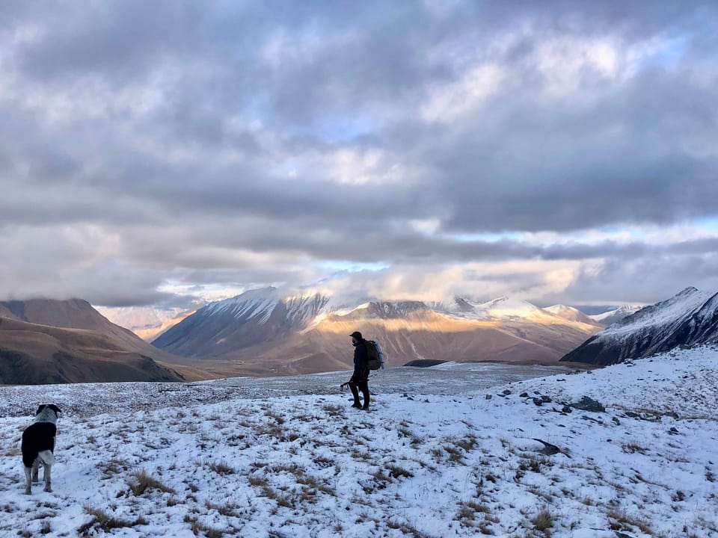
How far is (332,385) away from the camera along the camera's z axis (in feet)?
167

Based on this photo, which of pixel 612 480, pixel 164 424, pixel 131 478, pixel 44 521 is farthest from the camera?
pixel 164 424

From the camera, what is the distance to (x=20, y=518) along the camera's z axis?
32.9 ft

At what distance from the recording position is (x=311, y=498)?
12.1 metres

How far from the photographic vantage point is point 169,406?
28609 millimetres

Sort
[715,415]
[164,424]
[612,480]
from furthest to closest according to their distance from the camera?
[715,415] → [164,424] → [612,480]

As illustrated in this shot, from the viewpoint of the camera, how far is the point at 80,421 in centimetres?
1936

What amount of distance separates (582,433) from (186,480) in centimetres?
1453

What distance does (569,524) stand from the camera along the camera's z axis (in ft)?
37.5

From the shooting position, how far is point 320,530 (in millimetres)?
10648

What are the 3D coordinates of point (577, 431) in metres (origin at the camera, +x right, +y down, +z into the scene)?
(8.39, 6.26, 19.83)

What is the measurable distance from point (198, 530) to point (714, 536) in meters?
11.1

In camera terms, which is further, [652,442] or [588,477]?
[652,442]

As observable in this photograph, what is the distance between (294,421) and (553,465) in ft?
28.6

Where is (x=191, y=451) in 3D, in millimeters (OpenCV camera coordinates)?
(-4949, 5390, 15195)

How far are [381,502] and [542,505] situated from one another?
3889 millimetres

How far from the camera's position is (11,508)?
10.4 m

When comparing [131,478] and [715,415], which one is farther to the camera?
[715,415]

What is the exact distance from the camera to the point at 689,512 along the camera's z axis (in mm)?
13078

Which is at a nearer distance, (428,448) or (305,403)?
(428,448)

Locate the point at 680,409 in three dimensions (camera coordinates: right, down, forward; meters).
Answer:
(18.38, 8.05, 29.42)

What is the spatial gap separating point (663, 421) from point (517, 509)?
1472 centimetres

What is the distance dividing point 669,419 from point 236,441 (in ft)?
64.4
